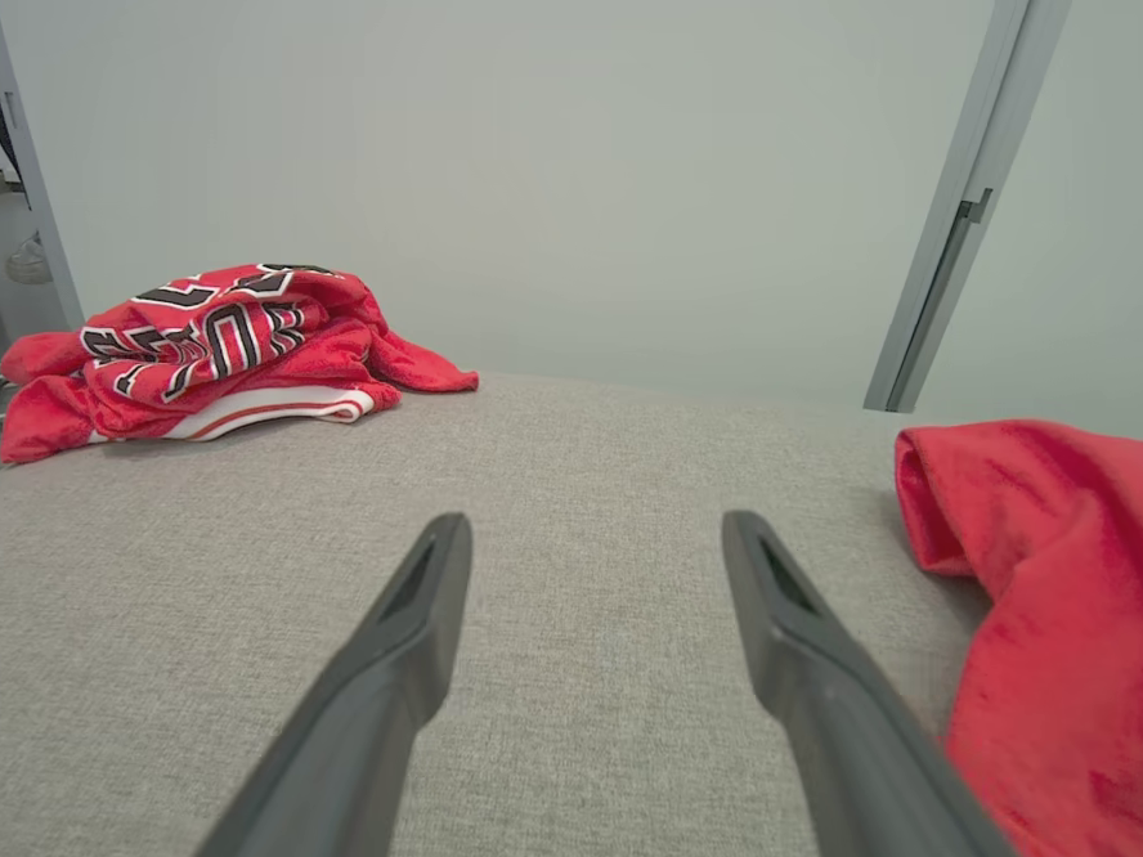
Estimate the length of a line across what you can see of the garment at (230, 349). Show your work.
True size ≈ 8.5 cm
Opposite edges: (221, 270), (240, 425)
Size in the image = √((240 - 221)² + (425 - 270)²) = 156 px
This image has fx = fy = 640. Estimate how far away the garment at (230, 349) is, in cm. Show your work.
Depth = focal length · true size / size in the image = 640 · 8.5 / 156 = 34.9 cm
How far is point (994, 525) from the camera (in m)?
0.24
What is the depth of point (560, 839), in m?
0.17
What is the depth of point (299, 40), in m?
0.58
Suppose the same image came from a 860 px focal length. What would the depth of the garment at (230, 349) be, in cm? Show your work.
Depth = focal length · true size / size in the image = 860 · 8.5 / 156 = 46.9 cm
